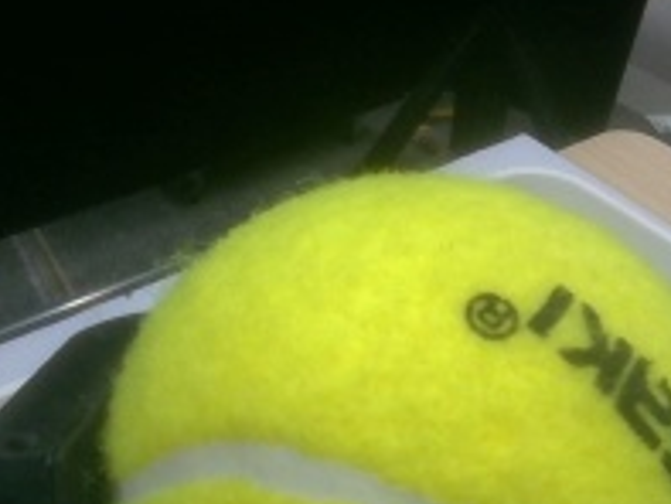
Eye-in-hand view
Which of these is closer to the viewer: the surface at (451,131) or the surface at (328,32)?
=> the surface at (328,32)
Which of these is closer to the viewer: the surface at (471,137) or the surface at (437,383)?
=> the surface at (437,383)
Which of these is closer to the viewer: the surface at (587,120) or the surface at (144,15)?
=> the surface at (144,15)
